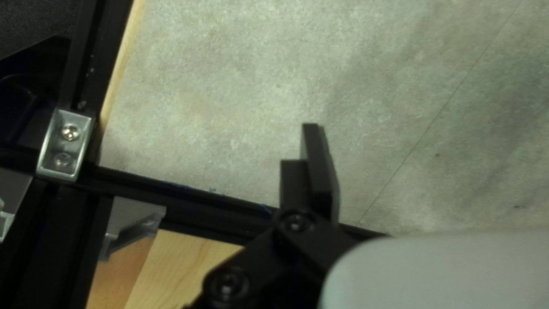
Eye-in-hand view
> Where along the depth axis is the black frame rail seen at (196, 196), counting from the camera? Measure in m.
About 0.262m
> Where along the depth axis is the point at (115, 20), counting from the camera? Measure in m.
About 0.203m
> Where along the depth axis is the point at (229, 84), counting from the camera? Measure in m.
About 0.228m
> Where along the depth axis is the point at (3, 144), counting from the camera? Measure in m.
About 0.228m
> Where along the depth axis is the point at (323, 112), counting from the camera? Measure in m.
About 0.246m
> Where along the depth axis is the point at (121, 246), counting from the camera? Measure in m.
About 0.227m
